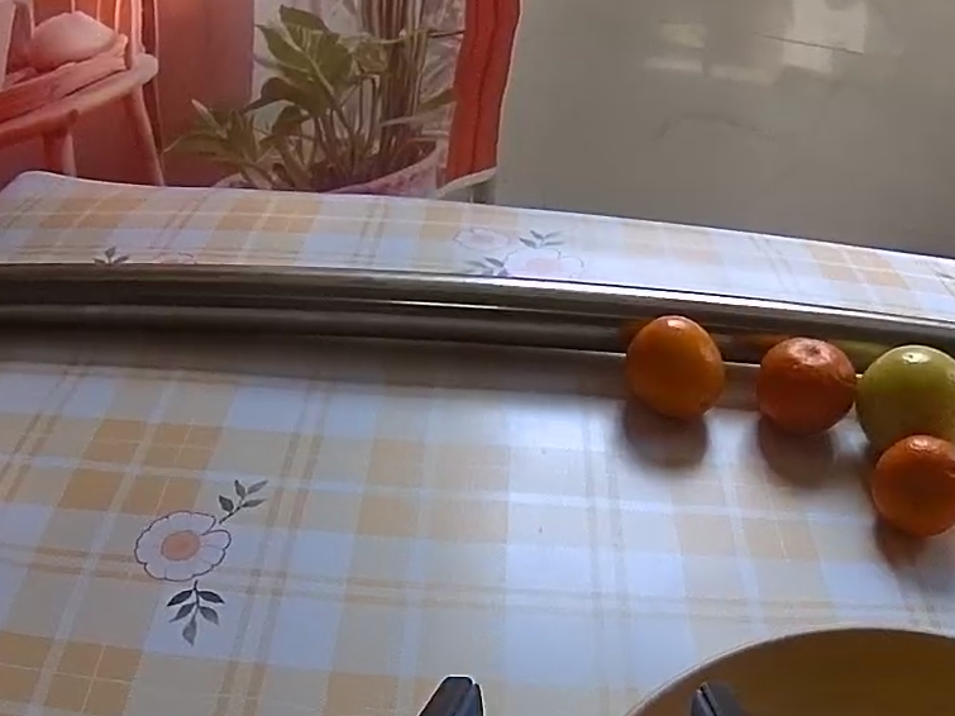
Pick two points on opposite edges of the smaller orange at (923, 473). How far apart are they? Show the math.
Physical size ~ 3.6 cm
Endpoints: (910, 534), (932, 436)
Size in the image = sqrt((932 - 910)**2 + (534 - 436)**2) = 100 px
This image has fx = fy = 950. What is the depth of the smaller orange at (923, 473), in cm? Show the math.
Distance from the camera = focal length * physical size / size in the image = 950 * 3.6 / 100 = 34.2 cm
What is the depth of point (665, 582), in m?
0.301
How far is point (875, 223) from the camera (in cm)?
154.1
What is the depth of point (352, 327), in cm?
37.0
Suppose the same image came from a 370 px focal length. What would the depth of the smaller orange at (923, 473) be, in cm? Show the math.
Distance from the camera = focal length * physical size / size in the image = 370 * 3.6 / 100 = 13.3 cm
